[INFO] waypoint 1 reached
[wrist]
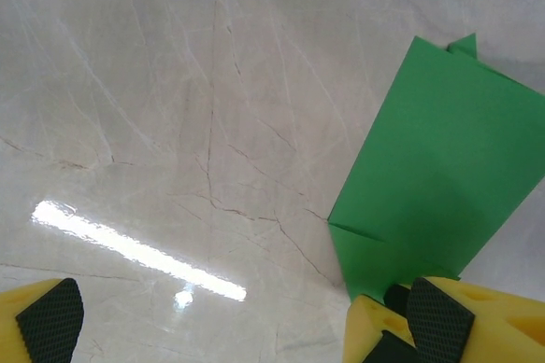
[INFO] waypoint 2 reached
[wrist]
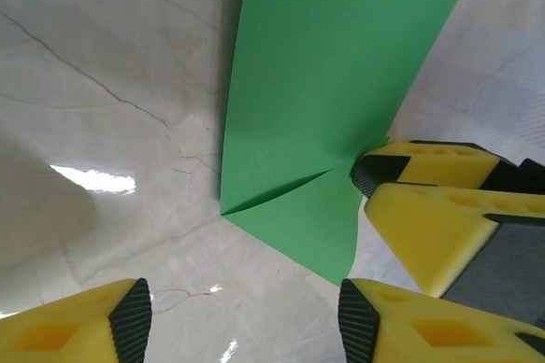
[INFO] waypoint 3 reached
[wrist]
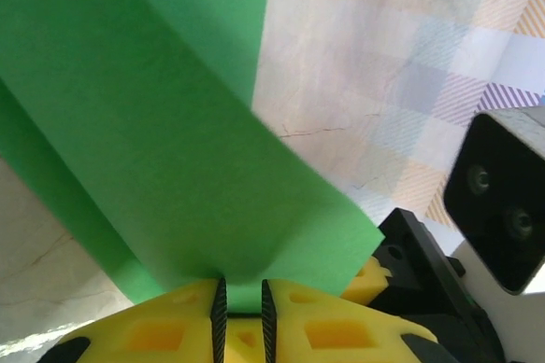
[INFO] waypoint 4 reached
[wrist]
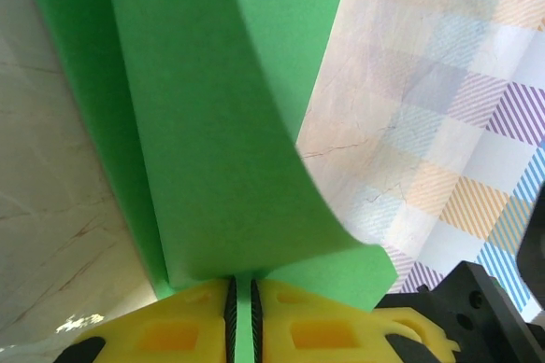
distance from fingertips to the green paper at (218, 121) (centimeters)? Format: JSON {"estimate_cm": 4.9}
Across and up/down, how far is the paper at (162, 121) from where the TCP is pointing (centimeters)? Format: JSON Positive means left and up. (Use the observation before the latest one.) {"left_cm": 1.5, "up_cm": 4.9}
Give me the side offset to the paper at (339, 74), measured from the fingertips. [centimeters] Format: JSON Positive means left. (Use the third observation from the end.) {"left_cm": -3.4}
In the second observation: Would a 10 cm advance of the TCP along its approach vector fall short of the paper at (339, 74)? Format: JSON {"estimate": false}
